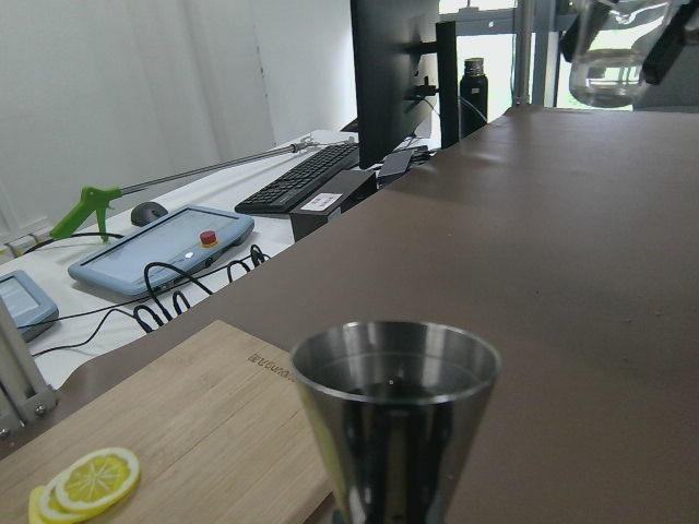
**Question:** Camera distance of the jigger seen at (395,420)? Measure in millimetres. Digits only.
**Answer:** 98

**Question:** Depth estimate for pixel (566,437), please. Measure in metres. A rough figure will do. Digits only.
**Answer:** 0.38

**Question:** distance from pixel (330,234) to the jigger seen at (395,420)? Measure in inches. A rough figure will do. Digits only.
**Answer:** 24

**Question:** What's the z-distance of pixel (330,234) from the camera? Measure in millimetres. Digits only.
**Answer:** 713

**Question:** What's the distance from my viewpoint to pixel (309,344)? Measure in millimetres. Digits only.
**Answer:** 123

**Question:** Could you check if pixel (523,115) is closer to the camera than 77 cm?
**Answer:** No

